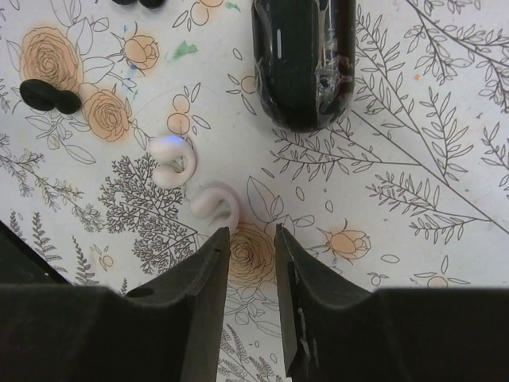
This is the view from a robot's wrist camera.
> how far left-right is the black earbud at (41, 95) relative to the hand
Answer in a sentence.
Taken left-right from the claw, the black earbud at (41, 95) is located 0.105 m to the left.
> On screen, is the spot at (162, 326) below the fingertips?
Yes.
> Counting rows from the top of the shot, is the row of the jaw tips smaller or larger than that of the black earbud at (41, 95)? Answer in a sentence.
The row number is larger for the jaw tips.
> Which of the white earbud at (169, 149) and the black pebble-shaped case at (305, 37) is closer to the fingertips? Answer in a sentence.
Of the two candidates, the black pebble-shaped case and the white earbud at (169, 149), the one nearest the TCP is the white earbud.
